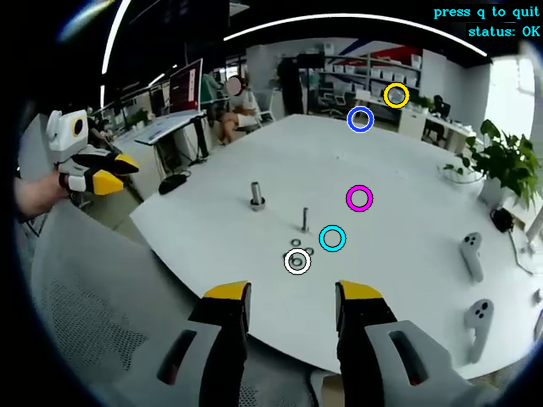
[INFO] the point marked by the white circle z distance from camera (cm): 29.8
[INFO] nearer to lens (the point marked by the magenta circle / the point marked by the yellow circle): point marked by the magenta circle
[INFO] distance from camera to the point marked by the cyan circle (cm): 33.1
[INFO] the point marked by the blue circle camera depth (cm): 368.6
